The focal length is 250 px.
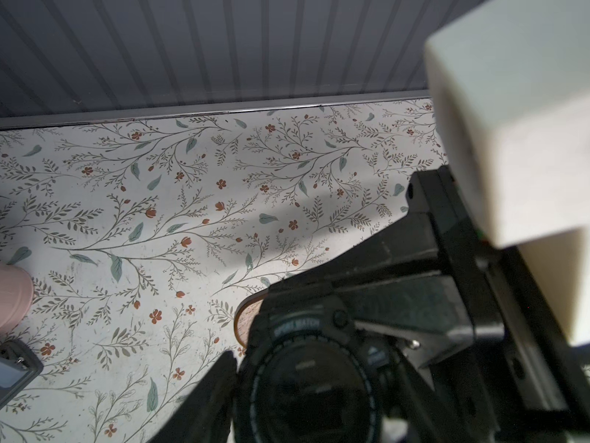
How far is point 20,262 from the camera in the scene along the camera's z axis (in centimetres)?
36.2

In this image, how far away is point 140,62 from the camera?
0.410m

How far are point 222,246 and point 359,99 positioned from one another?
0.412 metres

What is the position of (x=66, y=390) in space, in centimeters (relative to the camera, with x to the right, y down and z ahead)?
(-27.9, 19.4, 31.7)

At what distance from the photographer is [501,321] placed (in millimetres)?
72

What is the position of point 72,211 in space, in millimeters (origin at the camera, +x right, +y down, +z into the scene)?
(-337, -14, 393)

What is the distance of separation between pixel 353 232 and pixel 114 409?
0.394m

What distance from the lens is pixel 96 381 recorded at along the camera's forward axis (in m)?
0.322

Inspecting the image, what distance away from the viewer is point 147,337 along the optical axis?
34.4cm

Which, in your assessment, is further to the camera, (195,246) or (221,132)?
(221,132)

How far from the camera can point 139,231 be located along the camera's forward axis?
1.286ft

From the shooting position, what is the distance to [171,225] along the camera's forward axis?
40.0 centimetres

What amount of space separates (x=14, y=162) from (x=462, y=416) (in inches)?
24.32

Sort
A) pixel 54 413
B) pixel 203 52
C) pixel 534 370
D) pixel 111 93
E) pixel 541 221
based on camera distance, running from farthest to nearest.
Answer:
1. pixel 111 93
2. pixel 203 52
3. pixel 54 413
4. pixel 534 370
5. pixel 541 221

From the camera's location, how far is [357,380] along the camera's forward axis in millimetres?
70

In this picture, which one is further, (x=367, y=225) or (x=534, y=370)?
(x=367, y=225)

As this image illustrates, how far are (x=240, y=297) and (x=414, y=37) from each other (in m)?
0.546

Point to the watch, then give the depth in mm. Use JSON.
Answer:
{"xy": [309, 383], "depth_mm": 72}
